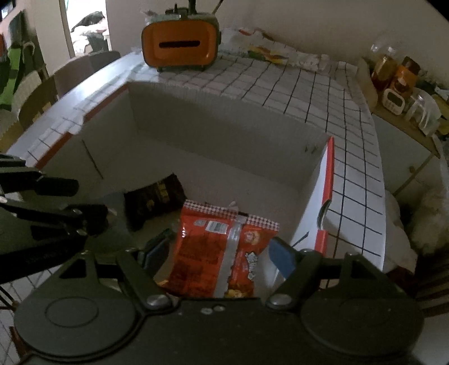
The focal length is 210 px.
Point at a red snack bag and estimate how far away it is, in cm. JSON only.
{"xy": [220, 243], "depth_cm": 18.3}
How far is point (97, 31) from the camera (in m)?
2.082
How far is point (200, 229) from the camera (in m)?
0.195
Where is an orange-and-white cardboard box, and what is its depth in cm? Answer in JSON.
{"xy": [228, 150], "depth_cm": 27.2}
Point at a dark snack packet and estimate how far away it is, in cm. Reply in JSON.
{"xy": [162, 196], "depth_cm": 22.7}
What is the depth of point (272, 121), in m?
0.218
